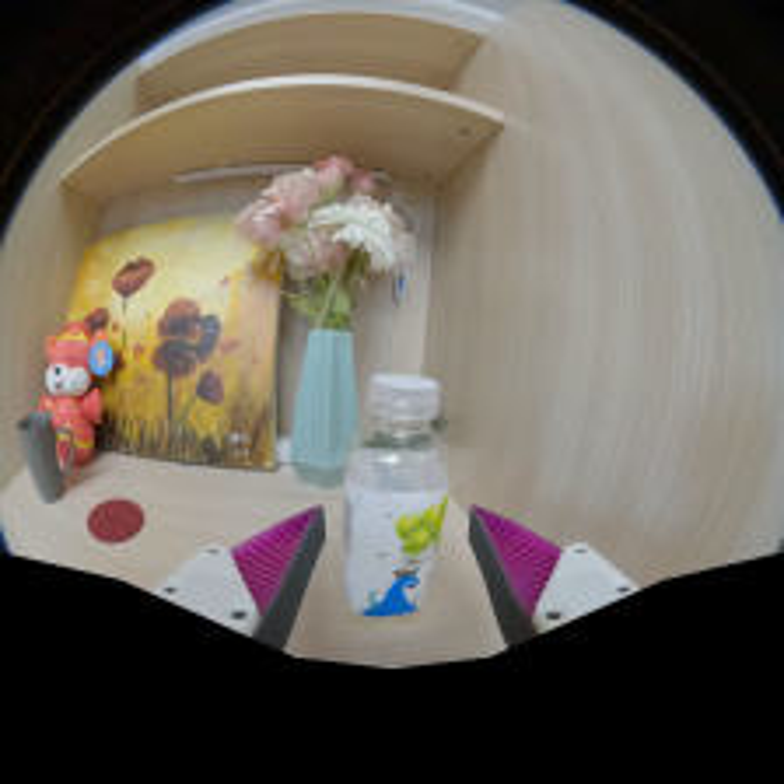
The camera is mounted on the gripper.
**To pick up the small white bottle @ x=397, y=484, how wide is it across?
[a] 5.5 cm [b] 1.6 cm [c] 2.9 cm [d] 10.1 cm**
a

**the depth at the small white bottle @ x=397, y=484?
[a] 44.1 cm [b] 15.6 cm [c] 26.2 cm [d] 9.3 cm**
b

